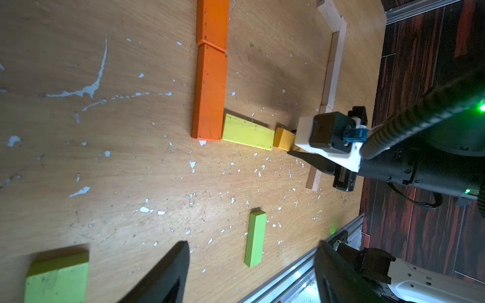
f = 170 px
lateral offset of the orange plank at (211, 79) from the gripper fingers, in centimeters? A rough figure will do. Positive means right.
-4

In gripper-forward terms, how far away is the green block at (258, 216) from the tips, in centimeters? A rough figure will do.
13

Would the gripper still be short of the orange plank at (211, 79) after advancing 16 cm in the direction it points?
No.

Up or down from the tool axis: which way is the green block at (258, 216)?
down

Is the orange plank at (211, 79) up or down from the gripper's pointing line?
up

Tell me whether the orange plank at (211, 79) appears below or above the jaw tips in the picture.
Above.

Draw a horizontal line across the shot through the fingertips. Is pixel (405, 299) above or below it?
Below.

